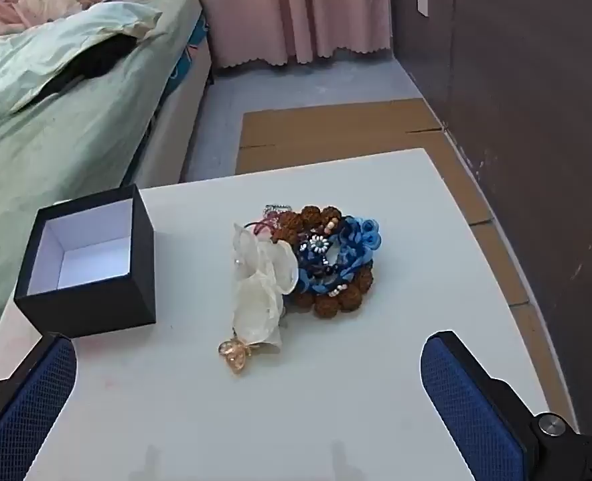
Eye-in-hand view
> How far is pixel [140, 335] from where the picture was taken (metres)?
0.305
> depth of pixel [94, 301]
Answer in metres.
0.279
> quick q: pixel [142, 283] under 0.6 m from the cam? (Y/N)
Y
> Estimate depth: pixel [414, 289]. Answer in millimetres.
311
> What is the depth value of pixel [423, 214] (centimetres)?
36.6
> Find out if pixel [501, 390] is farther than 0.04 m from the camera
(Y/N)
Y
